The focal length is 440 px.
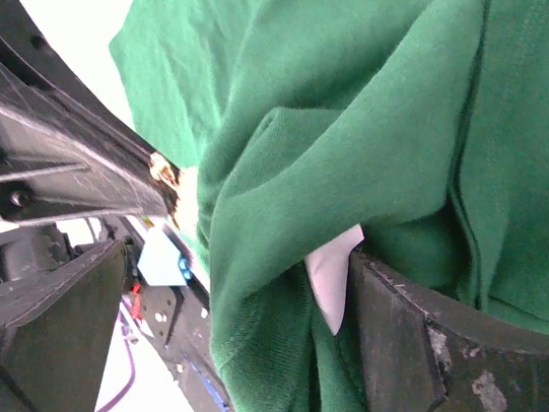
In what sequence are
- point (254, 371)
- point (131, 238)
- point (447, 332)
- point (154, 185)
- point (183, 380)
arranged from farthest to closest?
point (131, 238), point (183, 380), point (154, 185), point (254, 371), point (447, 332)

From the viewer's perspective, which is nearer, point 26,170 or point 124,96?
point 26,170

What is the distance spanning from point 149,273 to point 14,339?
0.396 metres

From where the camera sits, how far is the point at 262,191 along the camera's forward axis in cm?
12.4

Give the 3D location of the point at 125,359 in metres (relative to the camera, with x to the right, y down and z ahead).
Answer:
(-0.188, 0.193, 0.535)

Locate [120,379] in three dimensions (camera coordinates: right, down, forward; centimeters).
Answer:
(-19.8, 22.2, 54.4)

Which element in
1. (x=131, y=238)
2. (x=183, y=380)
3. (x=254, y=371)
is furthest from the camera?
(x=131, y=238)

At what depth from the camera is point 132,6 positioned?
1.574 feet

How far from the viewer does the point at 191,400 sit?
420 millimetres

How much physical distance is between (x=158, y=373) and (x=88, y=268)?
1.314 ft

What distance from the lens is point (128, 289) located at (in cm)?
47.3

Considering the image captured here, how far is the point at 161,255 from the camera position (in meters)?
0.442

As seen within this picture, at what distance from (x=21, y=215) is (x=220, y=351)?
11.9 cm

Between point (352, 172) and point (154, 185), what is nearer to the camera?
point (352, 172)

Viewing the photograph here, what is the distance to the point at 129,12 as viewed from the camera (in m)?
0.486

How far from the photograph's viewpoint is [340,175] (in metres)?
0.121

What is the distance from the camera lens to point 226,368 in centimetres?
12.0

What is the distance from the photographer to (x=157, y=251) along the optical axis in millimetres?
447

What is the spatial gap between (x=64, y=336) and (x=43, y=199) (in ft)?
0.354

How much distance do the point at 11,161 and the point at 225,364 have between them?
0.411 feet

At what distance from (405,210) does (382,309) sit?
33 mm

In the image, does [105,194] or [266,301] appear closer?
[266,301]

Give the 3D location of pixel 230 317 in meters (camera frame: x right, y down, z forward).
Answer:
(-0.012, 0.030, 0.117)
